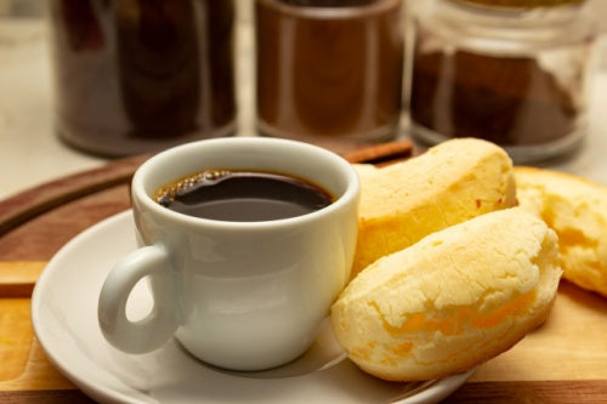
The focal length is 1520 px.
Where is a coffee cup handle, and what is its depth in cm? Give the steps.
Location: (122, 291)
Edge pixels: (129, 352), (152, 245)
Size in the image = sqrt((152 - 129)^2 + (352 - 245)^2) = 109 px
True size ≈ 3.0 cm
Distance from the camera = focal length * true size / size in the image = 1520 * 3.0 / 109 = 41.8 cm
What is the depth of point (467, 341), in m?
0.409
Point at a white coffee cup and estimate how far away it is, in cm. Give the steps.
Location: (234, 261)
Edge pixels: (103, 334), (358, 188)
Size in the image = sqrt((358 - 103)^2 + (334 - 188)^2) = 294 px
True size ≈ 8.1 cm
Distance from the camera = focal length * true size / size in the image = 1520 * 8.1 / 294 = 41.9 cm
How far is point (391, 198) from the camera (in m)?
0.456
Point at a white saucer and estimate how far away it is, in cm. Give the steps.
Location: (170, 360)
Edge pixels: (32, 302), (443, 397)
Size in the image = sqrt((443 - 32)^2 + (397 - 302)^2) = 422 px
True size ≈ 12.0 cm
Distance from the camera = focal length * true size / size in the image = 1520 * 12.0 / 422 = 43.2 cm
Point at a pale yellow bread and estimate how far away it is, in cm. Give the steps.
Location: (451, 297)
Edge pixels: (344, 348), (557, 246)
Size in the image = sqrt((557 - 344)^2 + (348 - 246)^2) = 236 px
True size ≈ 6.4 cm
Distance from the camera = focal length * true size / size in the image = 1520 * 6.4 / 236 = 41.2 cm
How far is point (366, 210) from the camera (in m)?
0.454
